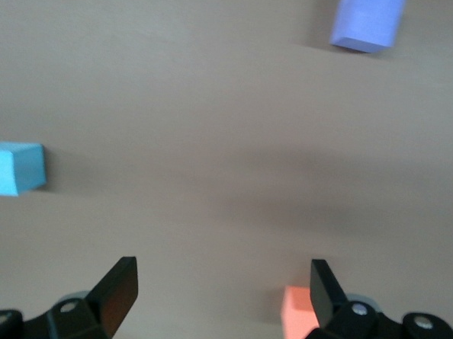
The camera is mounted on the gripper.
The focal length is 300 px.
1. What's the approach-axis offset to the orange block at (297, 313) from the fingertips, in centimeters?
25.7 centimeters
2. What's the approach-axis offset to the purple block at (367, 19) from the fingertips, in centimeters?
21.1 centimeters
3. What's the approach-axis offset to the blue block at (20, 168) from the fingertips, in centimeters?
25.7 centimeters
4. Please report the left/right offset of the orange block at (297, 313) from the gripper. I need it in centimeters.
right 9.1 centimeters
5. What's the left-right and up-down distance between where the gripper is pointing and the blue block at (20, 168), in centimeters?
left 30.6 centimeters and up 1.4 centimeters
6. What's the left-right separation from the fingertips to the purple block at (367, 19), in centimeters?
right 15.8 centimeters
